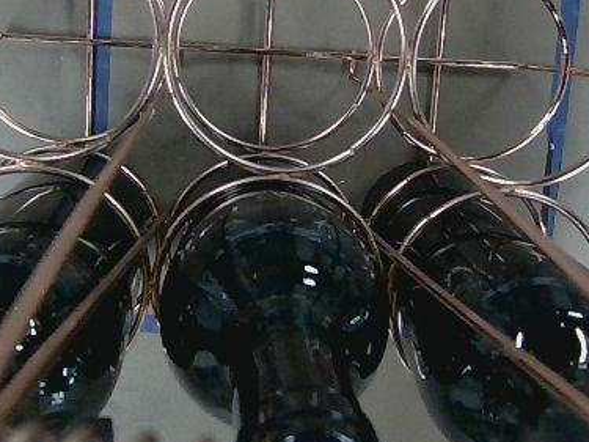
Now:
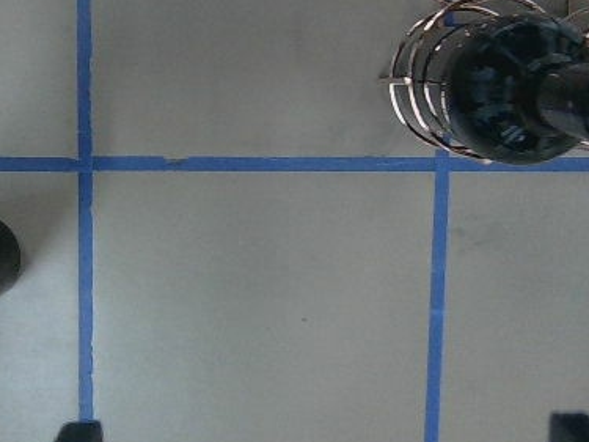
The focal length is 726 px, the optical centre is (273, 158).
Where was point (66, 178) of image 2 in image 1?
out of view
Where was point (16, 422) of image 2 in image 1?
out of view
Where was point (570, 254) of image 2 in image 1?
hidden
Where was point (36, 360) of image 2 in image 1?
out of view
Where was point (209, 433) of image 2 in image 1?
out of view
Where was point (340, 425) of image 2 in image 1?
out of view
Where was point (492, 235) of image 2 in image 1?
[149, 408]
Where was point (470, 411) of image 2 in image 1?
out of view
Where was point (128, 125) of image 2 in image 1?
out of view
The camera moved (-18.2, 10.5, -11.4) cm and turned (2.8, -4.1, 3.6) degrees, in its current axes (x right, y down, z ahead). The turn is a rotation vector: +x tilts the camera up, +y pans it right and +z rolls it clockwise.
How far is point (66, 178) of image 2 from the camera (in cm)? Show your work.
In image 1: out of view, so can't triangulate
Depth ≈ 50.2 cm
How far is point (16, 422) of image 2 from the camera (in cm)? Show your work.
In image 1: out of view, so can't triangulate
Depth ≈ 51.8 cm
